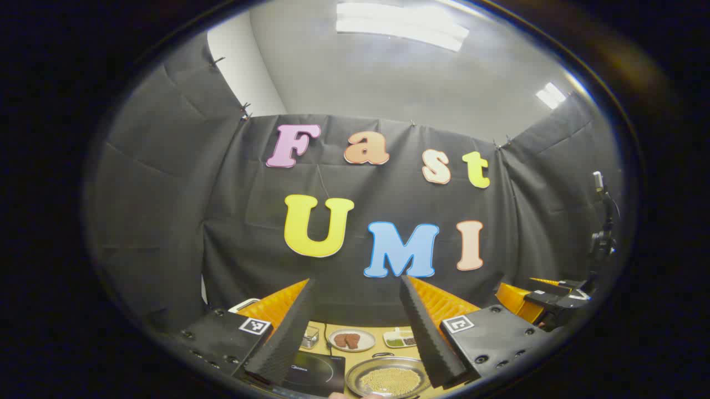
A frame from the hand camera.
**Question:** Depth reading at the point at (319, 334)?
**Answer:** 0.604 m.

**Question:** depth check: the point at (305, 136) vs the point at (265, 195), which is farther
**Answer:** The point at (305, 136).

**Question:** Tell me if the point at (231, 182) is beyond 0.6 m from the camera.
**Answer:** Yes.

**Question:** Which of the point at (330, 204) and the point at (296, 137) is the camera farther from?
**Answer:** The point at (296, 137).

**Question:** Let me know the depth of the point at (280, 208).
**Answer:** 0.865 m.

